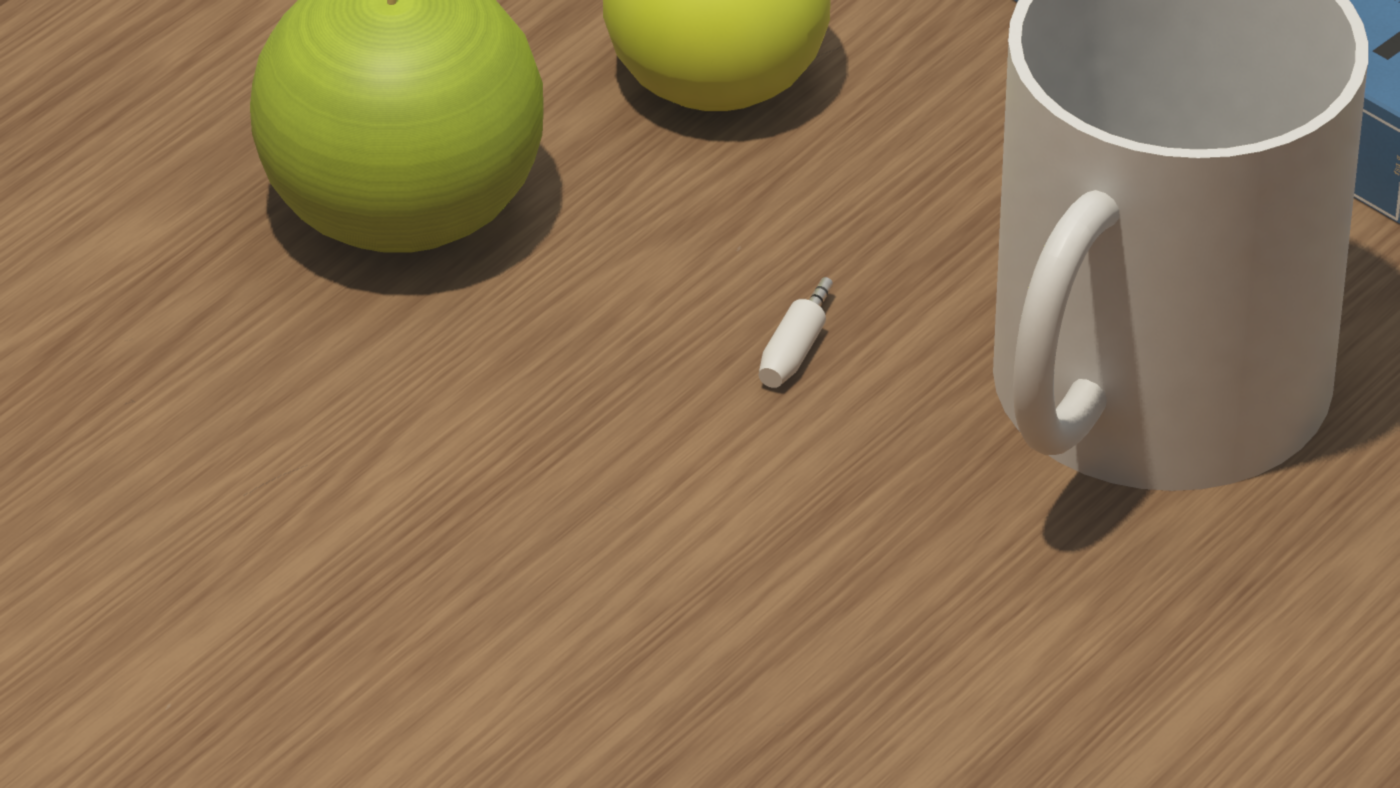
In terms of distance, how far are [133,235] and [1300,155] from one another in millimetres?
326

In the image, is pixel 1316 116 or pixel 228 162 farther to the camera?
pixel 228 162

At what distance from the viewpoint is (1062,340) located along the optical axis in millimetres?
1326

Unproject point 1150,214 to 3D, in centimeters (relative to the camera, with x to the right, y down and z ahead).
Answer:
(10.9, -4.3, 128.5)

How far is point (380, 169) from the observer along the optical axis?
1.368 m

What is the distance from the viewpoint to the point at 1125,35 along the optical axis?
4.435ft

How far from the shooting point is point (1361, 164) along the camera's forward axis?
141.9 centimetres

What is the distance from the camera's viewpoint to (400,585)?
1.321 m

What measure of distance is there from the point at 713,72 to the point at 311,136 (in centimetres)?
11.8

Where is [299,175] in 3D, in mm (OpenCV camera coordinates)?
(-103, -56, 1378)

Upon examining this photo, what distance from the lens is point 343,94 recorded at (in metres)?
1.366

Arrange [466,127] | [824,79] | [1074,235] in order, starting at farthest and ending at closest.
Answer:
1. [824,79]
2. [466,127]
3. [1074,235]

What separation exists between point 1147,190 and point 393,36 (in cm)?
21.1

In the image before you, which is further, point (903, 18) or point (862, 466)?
point (903, 18)

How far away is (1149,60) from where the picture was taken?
4.459 feet

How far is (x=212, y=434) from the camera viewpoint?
1.362 metres

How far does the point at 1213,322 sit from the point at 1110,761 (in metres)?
0.113
